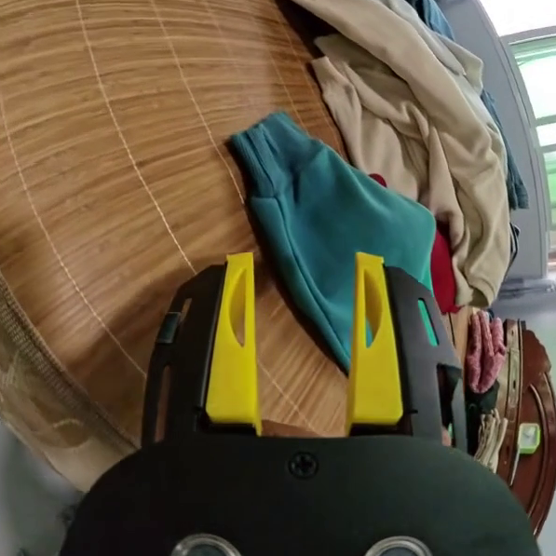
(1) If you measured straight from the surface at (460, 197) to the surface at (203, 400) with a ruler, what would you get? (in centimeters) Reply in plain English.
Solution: Estimated: 52.9 centimetres.
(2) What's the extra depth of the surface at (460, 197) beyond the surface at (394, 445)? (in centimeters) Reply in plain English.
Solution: That's about 35.6 centimetres.
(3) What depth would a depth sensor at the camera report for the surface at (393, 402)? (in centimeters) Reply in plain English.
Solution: Estimated at 6.4 centimetres.
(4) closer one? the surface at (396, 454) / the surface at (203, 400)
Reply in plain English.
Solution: Should be the surface at (396, 454).
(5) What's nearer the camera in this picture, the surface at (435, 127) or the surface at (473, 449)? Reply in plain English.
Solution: The surface at (435, 127) is the nearer one.
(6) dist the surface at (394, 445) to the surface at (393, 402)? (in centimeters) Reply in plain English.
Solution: About 1.6 centimetres, straight-line.
